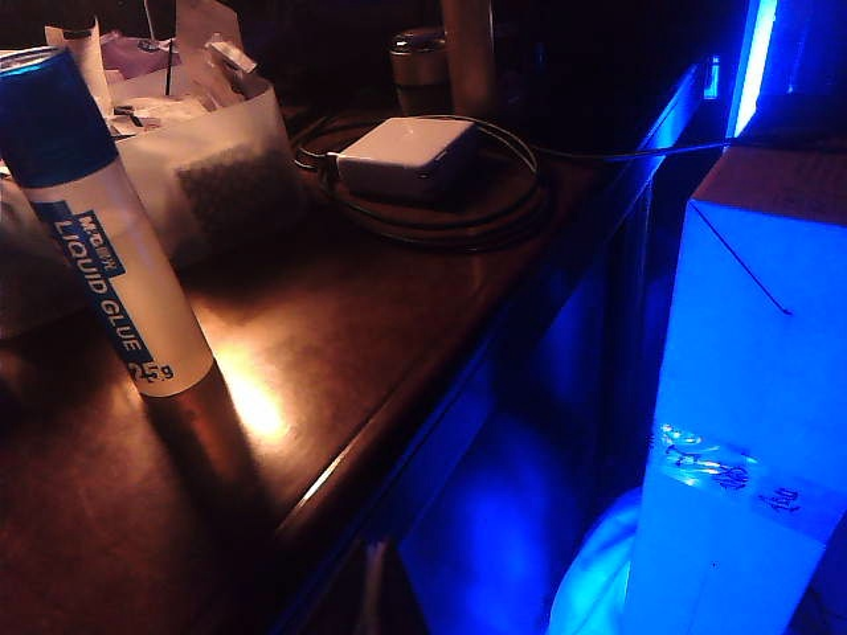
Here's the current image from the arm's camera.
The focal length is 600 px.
Which way is the liquid glue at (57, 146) from the gripper, left or right? Tell me briefly.

Confirmed: left.

How far is it from the fingertips to the white charger? Tell me briefly.

Estimated at 34.2 cm.

How far forward of the tool tip is the liquid glue, along the tool axis? Tell me briefly.

About 15.0 cm, forward only.

wrist camera vertical offset from the tool axis to the liquid glue
Answer in a sentence.

Go 2.1 cm up.

